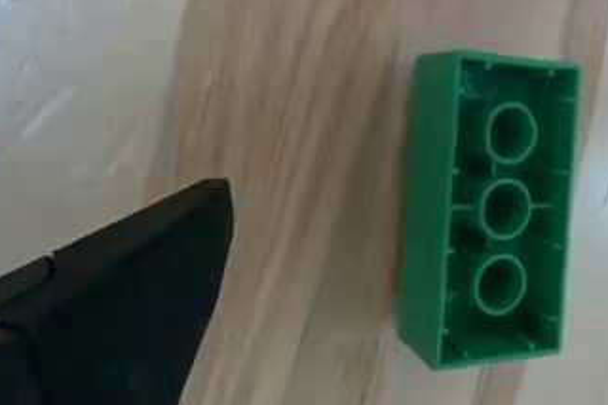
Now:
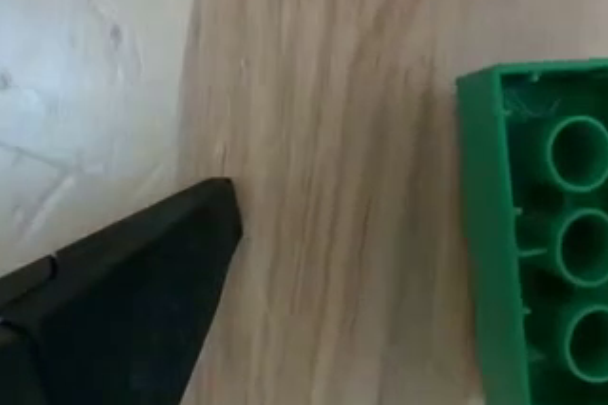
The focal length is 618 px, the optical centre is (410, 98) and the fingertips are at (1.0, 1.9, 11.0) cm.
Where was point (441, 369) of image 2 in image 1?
[363, 298]
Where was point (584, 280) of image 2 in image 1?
[497, 234]
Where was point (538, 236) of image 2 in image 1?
[464, 195]
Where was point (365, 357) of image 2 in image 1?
[303, 281]
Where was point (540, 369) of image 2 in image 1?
[452, 299]
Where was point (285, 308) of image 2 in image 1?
[244, 233]
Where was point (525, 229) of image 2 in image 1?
[457, 187]
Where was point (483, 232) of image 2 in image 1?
[423, 185]
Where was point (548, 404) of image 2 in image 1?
[454, 327]
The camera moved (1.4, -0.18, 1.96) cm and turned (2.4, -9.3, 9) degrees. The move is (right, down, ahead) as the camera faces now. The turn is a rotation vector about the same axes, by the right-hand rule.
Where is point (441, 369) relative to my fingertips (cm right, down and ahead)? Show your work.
Match in image 1: (363, 298)
Lens distortion: small
With the camera's turn undone = (363, 298) rotated by (-2.4, 9.3, -9) degrees = (498, 325)
Disparity in x = 498 - 441 = 57 px
Pixels from centre = 498 - 410 = 88 px
Depth = (focal length * move right - pixels from centre * move ahead) / disparity = (618 * 1.4 - 88 * 1.96) / 57 = (865.2 - 172.48) / 57 = 692.72 / 57 = 12.2 cm
Right of the camera = (x - centre x) * depth / focal length = (441 - 410) * 12.2 / 618 = 0.6 cm
Down from the camera = (y - centre y) * depth / focal length = (369 - 98) * 12.2 / 618 = 5.3 cm
From the fingertips = (right, down, depth) - fingertips = (0.6, 5.3, 12.2) - (1.0, 1.9, 11.0) = (-0.4, 3.4, 1.2) cm
Between the fingers? no
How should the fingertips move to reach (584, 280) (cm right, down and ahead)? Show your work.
Match in image 1: (497, 234)
Lens distortion: small
With the camera's turn undone = (497, 234) rotated by (-2.4, 9.3, -9) degrees = (627, 243)
Disparity in x = 627 - 584 = 43 px
Pixels from centre = 627 - 410 = 217 px
Depth = (focal length * move right - pixels from centre * move ahead) / disparity = (618 * 1.4 - 217 * 1.96) / 43 = (865.2 - 425.32) / 43 = 439.88 / 43 = 10.2 cm
Right of the camera = (x - centre x) * depth / focal length = (584 - 410) * 10.2 / 618 = 2.9 cm
Down from the camera = (y - centre y) * depth / focal length = (280 - 98) * 10.2 / 618 = 3.0 cm
From the fingertips = (right, down, depth) - fingertips = (2.9, 3.0, 10.2) - (1.0, 1.9, 11.0) = (1.9, 1.1, -0.8) cm
Between the fingers? yes
